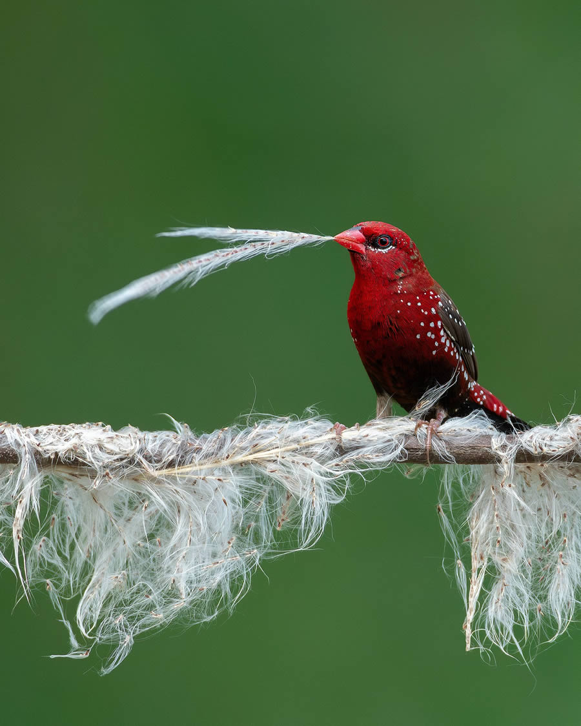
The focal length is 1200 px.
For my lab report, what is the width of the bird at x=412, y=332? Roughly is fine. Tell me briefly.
My estimate is 4 cm.
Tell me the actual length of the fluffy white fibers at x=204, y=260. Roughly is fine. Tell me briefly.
Approximately 8 cm.
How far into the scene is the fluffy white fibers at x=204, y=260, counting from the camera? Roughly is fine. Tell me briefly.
Approximately 36 cm.
